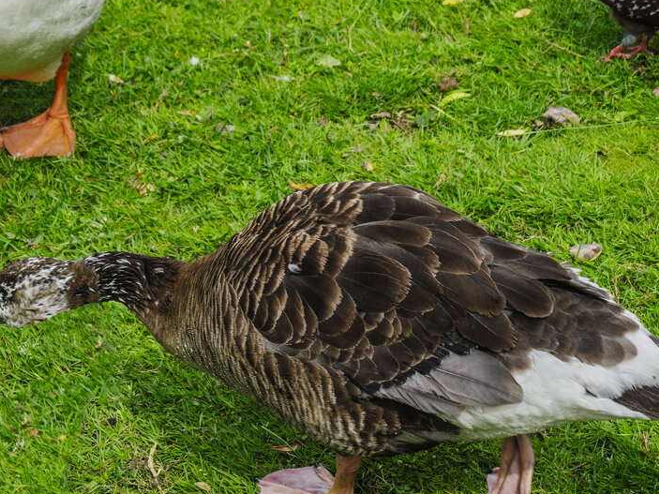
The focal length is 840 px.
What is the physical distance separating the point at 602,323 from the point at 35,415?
2704mm

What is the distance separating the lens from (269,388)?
11.5 ft

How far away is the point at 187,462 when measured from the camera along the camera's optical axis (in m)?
4.05

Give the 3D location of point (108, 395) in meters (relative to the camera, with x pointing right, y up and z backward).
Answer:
(-1.11, -0.75, -4.23)

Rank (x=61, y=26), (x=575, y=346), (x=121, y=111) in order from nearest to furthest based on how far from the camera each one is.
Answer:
(x=575, y=346) → (x=61, y=26) → (x=121, y=111)

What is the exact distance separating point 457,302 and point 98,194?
2.79 metres

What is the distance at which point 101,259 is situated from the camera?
3.98 metres

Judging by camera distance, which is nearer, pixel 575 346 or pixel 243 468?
pixel 575 346

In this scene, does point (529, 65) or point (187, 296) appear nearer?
point (187, 296)

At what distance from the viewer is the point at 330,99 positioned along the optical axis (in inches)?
222

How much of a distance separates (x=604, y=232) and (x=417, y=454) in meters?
1.69

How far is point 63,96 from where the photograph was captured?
536 centimetres

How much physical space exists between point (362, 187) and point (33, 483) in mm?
2065

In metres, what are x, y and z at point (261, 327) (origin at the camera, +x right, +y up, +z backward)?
(-0.28, -0.32, -3.40)

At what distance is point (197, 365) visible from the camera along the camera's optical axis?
12.7 ft

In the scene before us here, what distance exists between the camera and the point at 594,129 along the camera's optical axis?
5.42m

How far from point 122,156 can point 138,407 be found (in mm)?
1856

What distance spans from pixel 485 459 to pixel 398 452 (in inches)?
25.4

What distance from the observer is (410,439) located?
3.49 m

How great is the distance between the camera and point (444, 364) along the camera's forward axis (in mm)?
3260

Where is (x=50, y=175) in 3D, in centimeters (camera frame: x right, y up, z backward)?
(-178, 45, -525)

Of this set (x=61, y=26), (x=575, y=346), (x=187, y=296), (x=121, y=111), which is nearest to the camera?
(x=575, y=346)

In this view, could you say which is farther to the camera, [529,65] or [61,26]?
[529,65]
